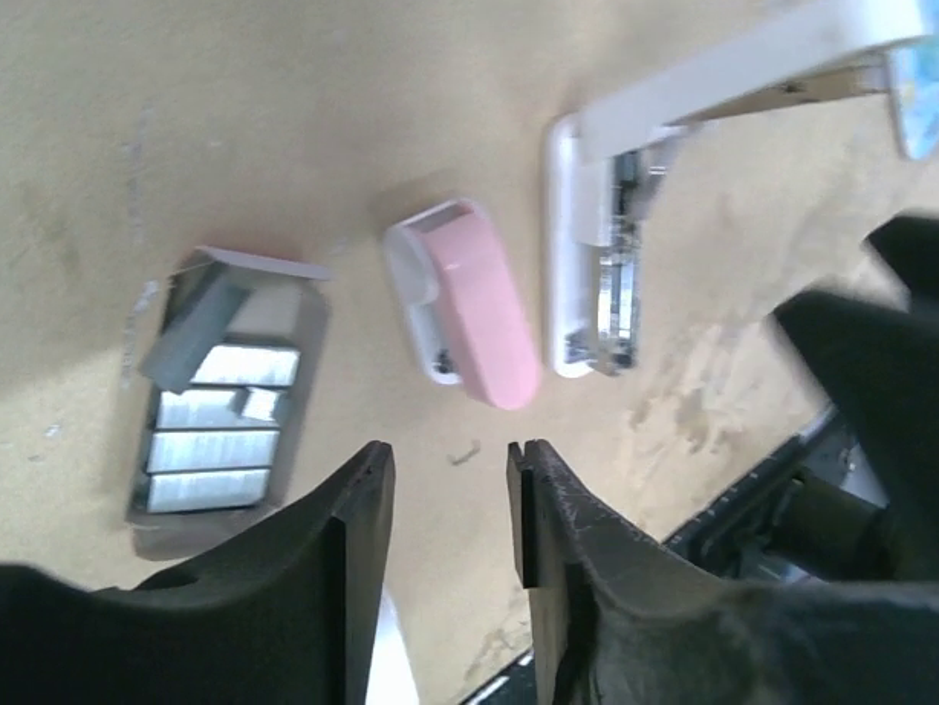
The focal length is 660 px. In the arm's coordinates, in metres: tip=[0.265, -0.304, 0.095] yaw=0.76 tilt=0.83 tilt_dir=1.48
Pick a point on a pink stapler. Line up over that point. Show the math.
Pink stapler: at (447, 262)
Going straight down, the gripper lands at: (315, 365)
Gap right in the picture ≈ 0.030 m
Gap up in the picture ≈ 0.033 m
Picture right, in the arm's axes = (cos(yaw), sin(yaw)) = (cos(0.76), sin(0.76)) = (0.725, 0.689)
Picture up, in the arm's axes = (-sin(yaw), cos(yaw)) = (-0.689, 0.725)
Move = gap right × picture right + gap up × picture up = 0.030 × (0.725, 0.689) + 0.033 × (-0.689, 0.725) = (-0.001, 0.045) m
Target = tip + move = (0.265, -0.304) + (-0.001, 0.045) = (0.264, -0.259) m
Length of the move = √((-0.001)² + 0.045²) = 0.045 m
Already lined up (within 0.02 m)? 0.045 ≥ 0.02, so no
